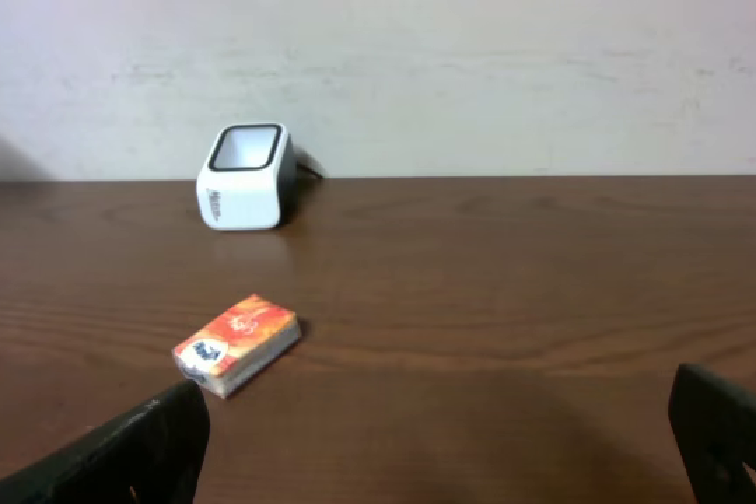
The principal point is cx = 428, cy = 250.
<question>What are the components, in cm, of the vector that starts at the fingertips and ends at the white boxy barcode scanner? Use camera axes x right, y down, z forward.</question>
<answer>-19.0, -11.3, 38.1</answer>
